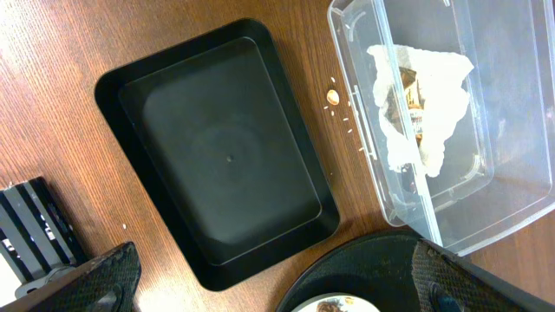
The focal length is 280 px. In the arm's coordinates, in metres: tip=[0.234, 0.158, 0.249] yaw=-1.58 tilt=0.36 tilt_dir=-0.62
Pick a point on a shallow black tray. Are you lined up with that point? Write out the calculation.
Shallow black tray: pixel (197, 104)
Spot straight below the gripper: (232, 150)
Gap right in the picture ≈ -0.040 m
Gap up in the picture ≈ 0.056 m
Picture right, in the arm's axes = (cos(yaw), sin(yaw)) = (cos(-1.58), sin(-1.58)) = (-0.009, -1.000)
Picture up, in the arm's axes = (-sin(yaw), cos(yaw)) = (1.000, -0.009)
Move = gap right × picture right + gap up × picture up = -0.040 × (-0.009, -1.000) + 0.056 × (1.000, -0.009) = (0.056, 0.039) m
Target = tip + move = (0.234, 0.158) + (0.056, 0.039) = (0.290, 0.197) m
Distance to move = √(0.056² + 0.039²) = 0.068 m
Lined up (within 0.02 m)? 0.068 ≥ 0.02, so no
